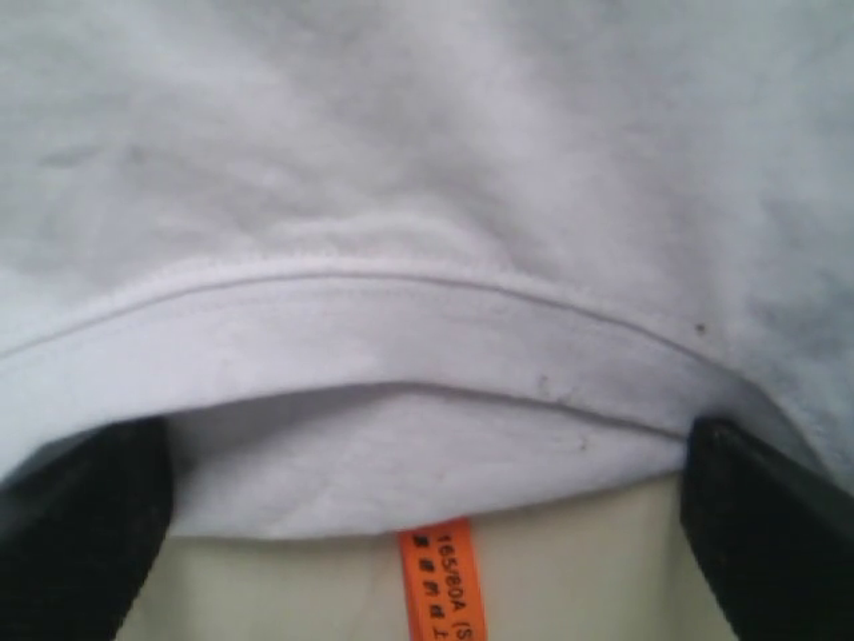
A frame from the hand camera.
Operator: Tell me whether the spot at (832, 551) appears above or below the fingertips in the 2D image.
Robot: Below.
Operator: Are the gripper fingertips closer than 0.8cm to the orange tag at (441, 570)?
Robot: Nope.
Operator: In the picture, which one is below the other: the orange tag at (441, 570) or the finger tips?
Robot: The orange tag at (441, 570).
